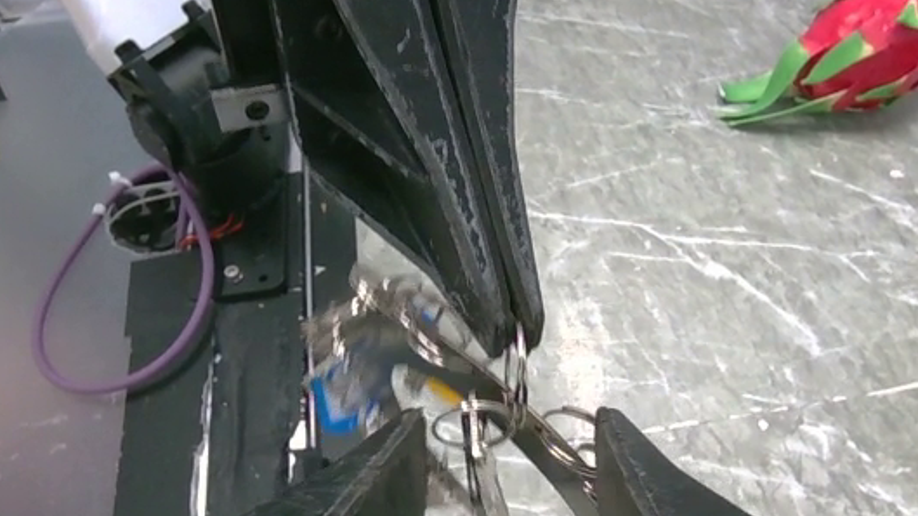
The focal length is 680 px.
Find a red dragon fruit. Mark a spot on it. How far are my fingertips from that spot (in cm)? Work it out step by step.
Where the fingertips would meet: pixel (507, 423), depth ≈ 14.9 cm
Red dragon fruit: pixel (872, 46), depth ≈ 50.7 cm
Forward = object depth - fingertip depth = 50.7 - 14.9 = 35.8 cm
Right of the fingertips ≈ 26.1 cm
Down from the fingertips ≈ -23.8 cm
Total distance = √(forward² + right² + down²) = √(35.8² + 26.1² + (-23.8)²) = 50.3 cm
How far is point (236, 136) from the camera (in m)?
0.47
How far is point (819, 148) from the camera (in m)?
0.56
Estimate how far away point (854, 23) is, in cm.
51.4
